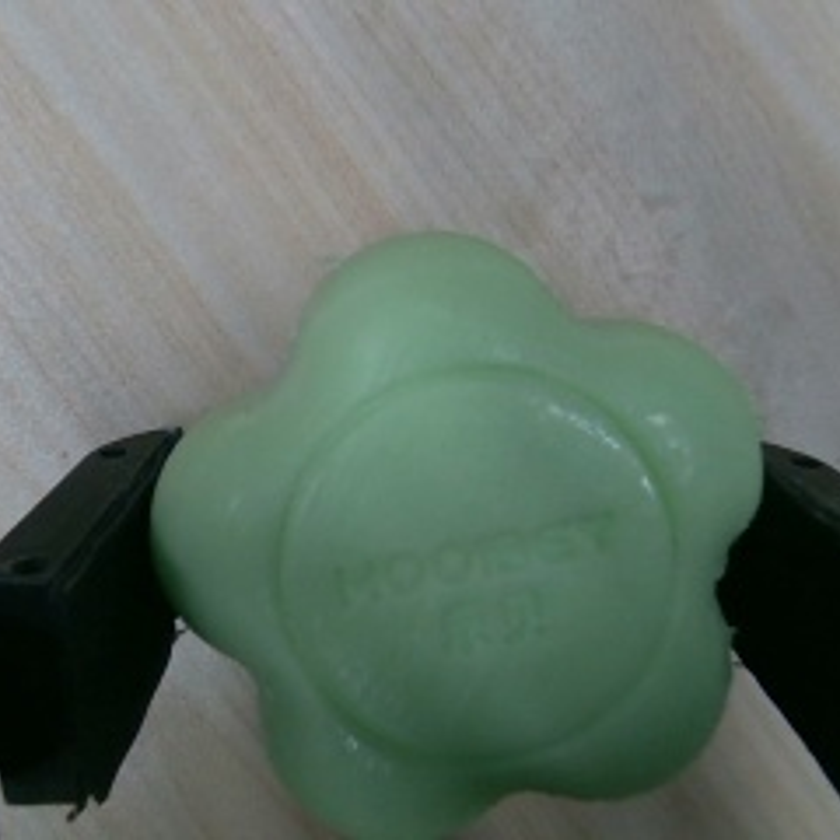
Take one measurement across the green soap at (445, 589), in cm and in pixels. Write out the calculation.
Real span ~ 5.4 cm
Opposite edges: (281, 771), (676, 336)
Apparent span = sqrt((676 - 281)**2 + (771 - 336)**2) = 588 px
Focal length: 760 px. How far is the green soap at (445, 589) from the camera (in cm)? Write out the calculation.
Distance = focal length * real span / apparent span = 760 * 5.4 / 588 = 7.0 cm
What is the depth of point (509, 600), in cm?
6.5
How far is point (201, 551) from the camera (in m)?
0.07
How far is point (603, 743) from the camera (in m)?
0.07
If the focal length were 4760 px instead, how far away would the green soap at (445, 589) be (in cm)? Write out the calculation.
Distance = focal length * real span / apparent span = 4760 * 5.4 / 588 = 43.7 cm
